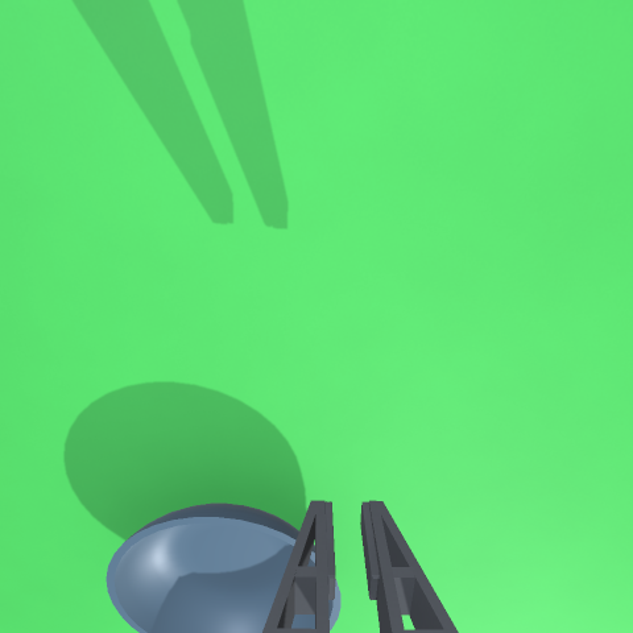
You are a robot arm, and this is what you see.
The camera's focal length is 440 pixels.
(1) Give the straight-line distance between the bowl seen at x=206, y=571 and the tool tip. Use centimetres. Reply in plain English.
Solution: About 10.3 cm.
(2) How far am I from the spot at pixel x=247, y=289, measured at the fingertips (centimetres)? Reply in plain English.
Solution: It measures 6.9 cm.
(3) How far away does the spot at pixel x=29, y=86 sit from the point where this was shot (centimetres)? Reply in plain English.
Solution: Looks like 11.0 cm.
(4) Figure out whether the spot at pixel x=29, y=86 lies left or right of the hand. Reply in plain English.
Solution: Looks like left.
